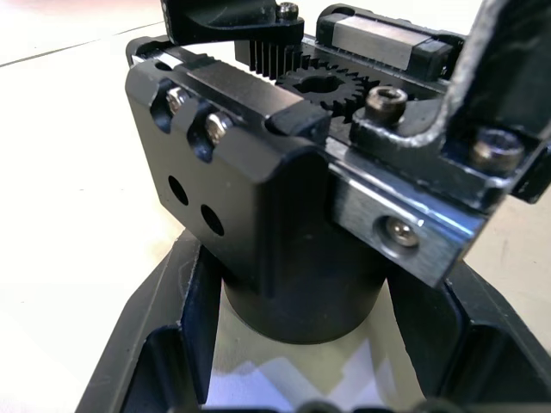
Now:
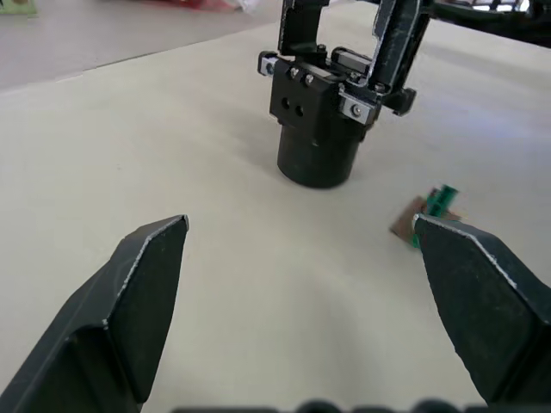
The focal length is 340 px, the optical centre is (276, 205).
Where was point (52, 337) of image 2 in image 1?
on the gripper
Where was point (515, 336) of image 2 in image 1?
on the gripper
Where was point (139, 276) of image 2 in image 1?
on the gripper
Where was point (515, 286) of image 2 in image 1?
on the gripper
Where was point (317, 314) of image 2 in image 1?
out of view
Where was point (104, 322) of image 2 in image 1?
on the gripper
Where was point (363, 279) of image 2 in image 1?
out of view
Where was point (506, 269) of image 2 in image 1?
on the gripper
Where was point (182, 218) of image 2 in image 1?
on the gripper
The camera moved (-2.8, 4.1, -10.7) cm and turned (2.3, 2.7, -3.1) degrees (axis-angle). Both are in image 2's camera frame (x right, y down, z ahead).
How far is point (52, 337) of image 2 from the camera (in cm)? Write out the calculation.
Match in image 1: it moves with the camera, so can't triangulate
Depth by eye ≈ 5.7 cm
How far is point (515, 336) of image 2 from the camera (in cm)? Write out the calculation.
Match in image 1: it moves with the camera, so can't triangulate
Depth by eye ≈ 6.2 cm
